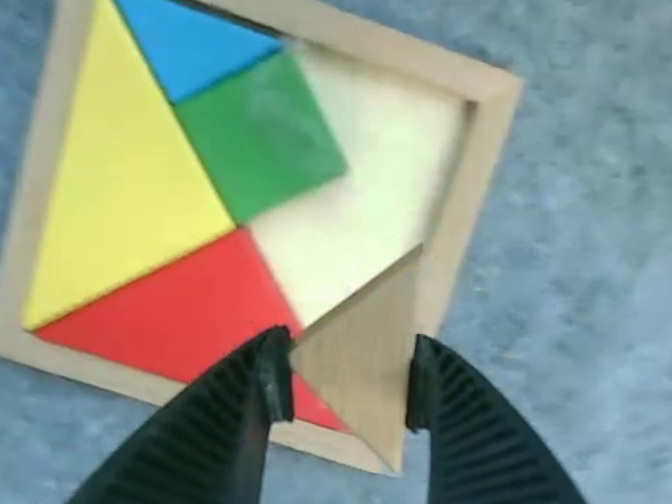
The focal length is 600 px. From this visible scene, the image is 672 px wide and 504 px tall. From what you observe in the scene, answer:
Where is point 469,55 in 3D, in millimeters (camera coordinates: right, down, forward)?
(37, -54, 163)

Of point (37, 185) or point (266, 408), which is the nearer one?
point (266, 408)

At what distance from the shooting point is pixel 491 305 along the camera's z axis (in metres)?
0.177

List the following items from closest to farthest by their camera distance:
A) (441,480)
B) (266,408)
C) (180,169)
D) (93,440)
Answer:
(441,480)
(266,408)
(180,169)
(93,440)

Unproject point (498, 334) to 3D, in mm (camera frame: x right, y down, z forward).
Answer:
(48, 25, 178)

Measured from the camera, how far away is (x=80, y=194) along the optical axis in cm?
16.3

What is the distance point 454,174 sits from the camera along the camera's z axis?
16.4cm

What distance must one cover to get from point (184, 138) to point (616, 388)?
0.145 metres

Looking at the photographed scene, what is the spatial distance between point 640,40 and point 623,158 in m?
0.032

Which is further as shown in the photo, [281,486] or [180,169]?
[281,486]

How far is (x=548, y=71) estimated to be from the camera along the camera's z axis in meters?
0.163

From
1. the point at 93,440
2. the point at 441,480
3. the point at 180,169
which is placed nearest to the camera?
the point at 441,480

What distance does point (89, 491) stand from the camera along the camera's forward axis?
83 millimetres

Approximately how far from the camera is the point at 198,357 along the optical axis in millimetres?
172

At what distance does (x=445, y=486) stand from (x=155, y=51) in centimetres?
12.6

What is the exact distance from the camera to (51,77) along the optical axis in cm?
15.7

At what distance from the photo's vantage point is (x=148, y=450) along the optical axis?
91 millimetres

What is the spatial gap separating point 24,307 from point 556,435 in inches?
6.29

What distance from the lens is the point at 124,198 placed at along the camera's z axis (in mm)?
163

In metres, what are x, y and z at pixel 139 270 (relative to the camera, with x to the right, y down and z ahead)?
(-0.054, 0.005, 0.167)

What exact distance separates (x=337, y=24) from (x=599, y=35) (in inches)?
2.83

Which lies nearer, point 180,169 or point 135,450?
point 135,450

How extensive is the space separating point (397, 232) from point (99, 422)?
0.107 meters
